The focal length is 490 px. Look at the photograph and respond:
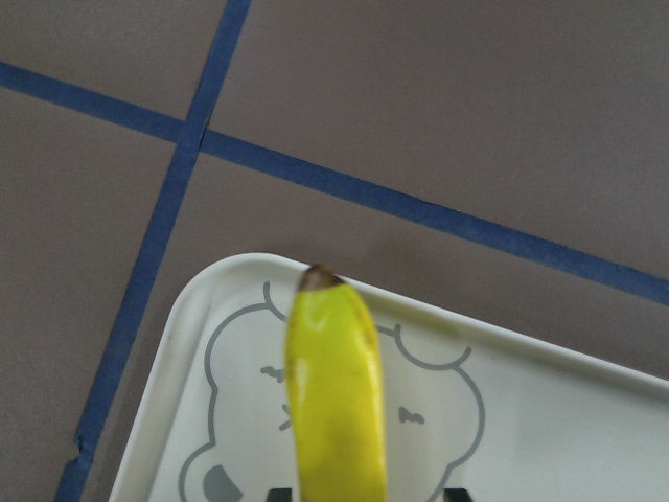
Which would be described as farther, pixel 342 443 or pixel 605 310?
pixel 605 310

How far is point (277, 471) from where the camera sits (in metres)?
0.191

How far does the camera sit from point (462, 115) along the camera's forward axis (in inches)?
7.83

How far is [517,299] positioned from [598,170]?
0.203 ft

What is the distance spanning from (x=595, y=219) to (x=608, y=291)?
0.029 m

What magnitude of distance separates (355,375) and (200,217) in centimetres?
9.4

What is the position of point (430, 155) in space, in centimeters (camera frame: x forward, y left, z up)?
(19.8, -3.9, 4.0)

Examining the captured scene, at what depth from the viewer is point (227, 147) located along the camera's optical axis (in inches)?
7.86

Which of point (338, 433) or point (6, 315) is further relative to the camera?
point (6, 315)

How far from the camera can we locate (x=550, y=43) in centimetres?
20.0

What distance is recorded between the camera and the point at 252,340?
0.194 m

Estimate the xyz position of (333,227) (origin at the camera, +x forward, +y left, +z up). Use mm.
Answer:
(197, 0, 11)

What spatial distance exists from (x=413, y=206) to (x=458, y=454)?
3.91 inches

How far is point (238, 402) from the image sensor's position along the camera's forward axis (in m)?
0.192

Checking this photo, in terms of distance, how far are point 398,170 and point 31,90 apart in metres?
0.156

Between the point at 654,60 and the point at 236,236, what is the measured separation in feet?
0.611

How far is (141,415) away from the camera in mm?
186

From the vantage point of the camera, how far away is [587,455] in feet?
0.621

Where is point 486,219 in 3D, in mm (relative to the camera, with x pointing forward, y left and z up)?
(197, -61, 14)

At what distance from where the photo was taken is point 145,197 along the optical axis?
0.199 meters

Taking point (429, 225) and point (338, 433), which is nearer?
point (338, 433)
